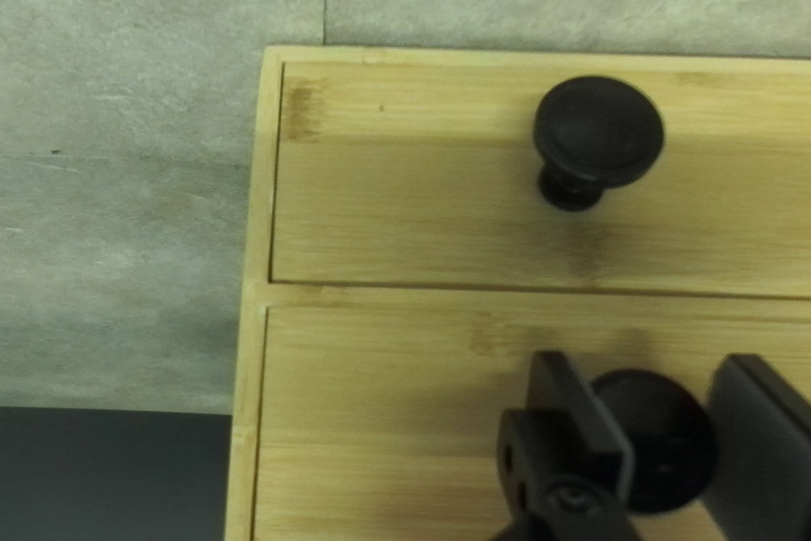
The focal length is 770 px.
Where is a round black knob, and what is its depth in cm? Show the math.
Position in the image: (597, 127)
Opposite edges: (545, 163), (650, 101)
Size in the image = √((650 − 545)² + (163 − 101)²) = 122 px
True size ≈ 2.9 cm
Depth = focal length × true size / size in the image = 770 × 2.9 / 122 = 18.3 cm
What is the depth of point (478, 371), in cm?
18.3
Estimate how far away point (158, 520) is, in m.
0.567
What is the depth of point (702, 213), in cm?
20.0
